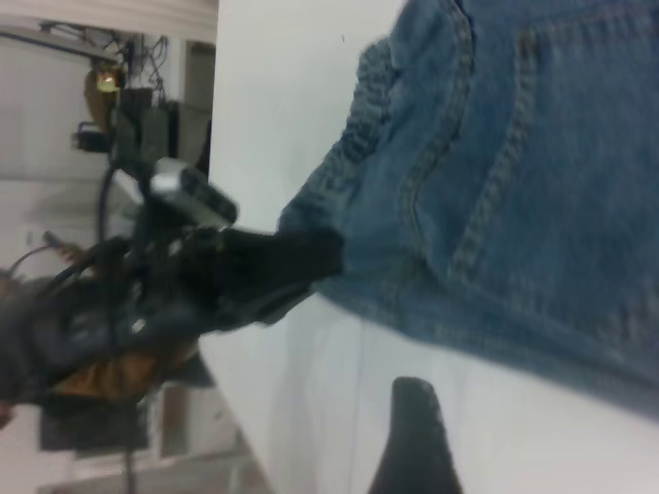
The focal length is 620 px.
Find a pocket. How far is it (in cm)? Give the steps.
Pixel: (559, 246)
Endpoints: (554, 21), (554, 330)
Size in pixels = 330 - 21 = 309 px
Physical size ~ 13.2 cm
Depth = focal length * physical size / size in pixels = 620 * 13.2 / 309 = 26.5 cm
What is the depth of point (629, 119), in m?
0.24
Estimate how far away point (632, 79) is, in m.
0.23
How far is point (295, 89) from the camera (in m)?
0.55
